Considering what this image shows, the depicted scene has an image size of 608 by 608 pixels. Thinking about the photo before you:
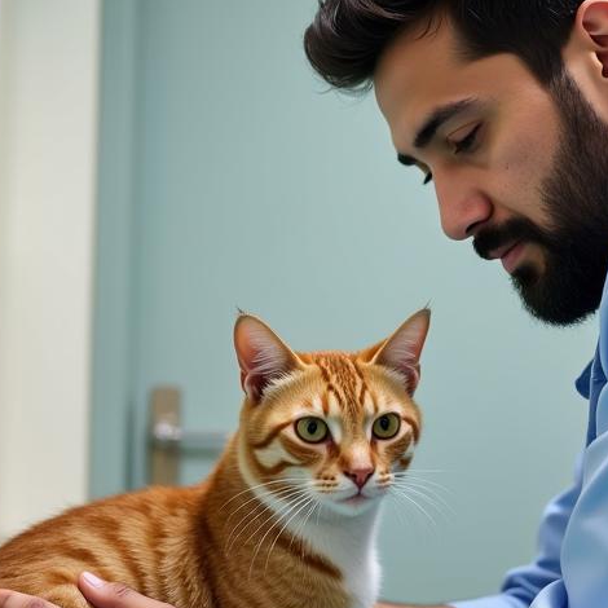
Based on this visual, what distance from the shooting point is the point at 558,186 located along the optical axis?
1.19 metres

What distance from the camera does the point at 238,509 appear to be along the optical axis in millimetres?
1263

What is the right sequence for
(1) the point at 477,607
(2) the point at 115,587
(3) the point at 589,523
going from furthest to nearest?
1. (1) the point at 477,607
2. (2) the point at 115,587
3. (3) the point at 589,523

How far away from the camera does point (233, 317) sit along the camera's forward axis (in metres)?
2.81

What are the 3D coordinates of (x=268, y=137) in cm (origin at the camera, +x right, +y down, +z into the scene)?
(-8, -38, 284)

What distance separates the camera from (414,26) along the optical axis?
4.08 ft

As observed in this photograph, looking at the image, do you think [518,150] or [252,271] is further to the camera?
[252,271]

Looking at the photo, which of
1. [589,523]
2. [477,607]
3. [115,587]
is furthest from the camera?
[477,607]

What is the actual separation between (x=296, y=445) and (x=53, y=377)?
1592 mm

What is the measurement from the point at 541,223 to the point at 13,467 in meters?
1.83

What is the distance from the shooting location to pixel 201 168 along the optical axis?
9.37 feet

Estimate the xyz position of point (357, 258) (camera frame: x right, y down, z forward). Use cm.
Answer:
(12, -10, 279)

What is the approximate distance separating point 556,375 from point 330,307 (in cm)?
53

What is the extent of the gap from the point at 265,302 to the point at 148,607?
1.74 meters

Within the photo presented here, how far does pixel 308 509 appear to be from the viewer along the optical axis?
1265 millimetres

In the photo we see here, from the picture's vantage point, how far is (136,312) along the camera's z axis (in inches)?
112

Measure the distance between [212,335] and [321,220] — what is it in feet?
1.17

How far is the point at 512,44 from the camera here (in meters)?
1.19

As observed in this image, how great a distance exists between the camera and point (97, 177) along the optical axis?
280cm

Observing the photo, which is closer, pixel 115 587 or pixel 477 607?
pixel 115 587

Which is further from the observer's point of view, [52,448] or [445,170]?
[52,448]

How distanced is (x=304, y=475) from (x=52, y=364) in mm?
1611

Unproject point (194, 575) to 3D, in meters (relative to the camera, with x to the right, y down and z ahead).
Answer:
(-0.11, 0.27, 1.21)
